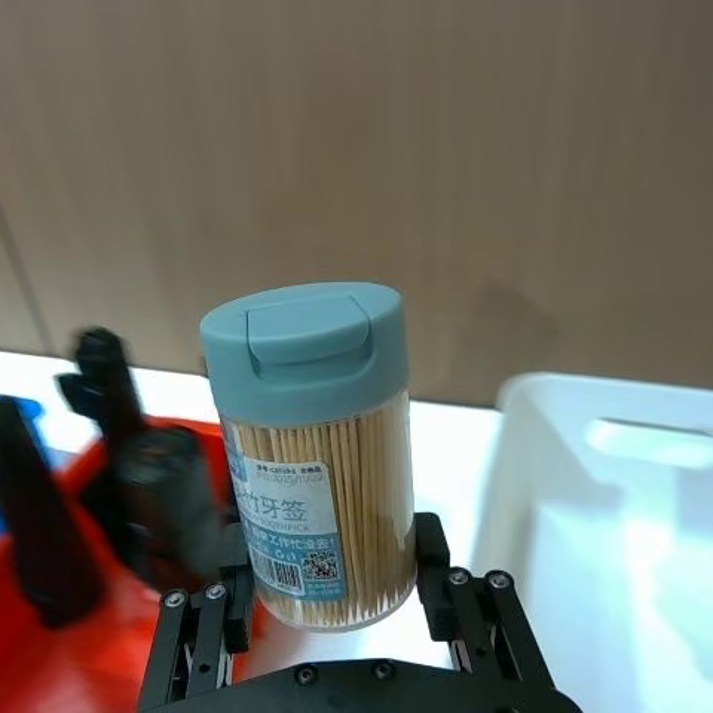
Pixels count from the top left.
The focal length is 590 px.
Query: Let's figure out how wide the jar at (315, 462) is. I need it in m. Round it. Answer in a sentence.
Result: The real-world width of the jar at (315, 462) is close to 0.04 m.
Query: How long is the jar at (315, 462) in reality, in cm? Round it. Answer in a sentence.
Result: Lengthwise, the jar at (315, 462) comes in at around 8 cm.
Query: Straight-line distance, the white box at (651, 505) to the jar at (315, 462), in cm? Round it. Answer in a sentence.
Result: The estimated distance from the jar at (315, 462) to the white box at (651, 505) is 38 cm.
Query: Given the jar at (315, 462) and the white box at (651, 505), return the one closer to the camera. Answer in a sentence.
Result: Looking at the jar at (315, 462) and the white box at (651, 505), the camera sits closer to the jar.
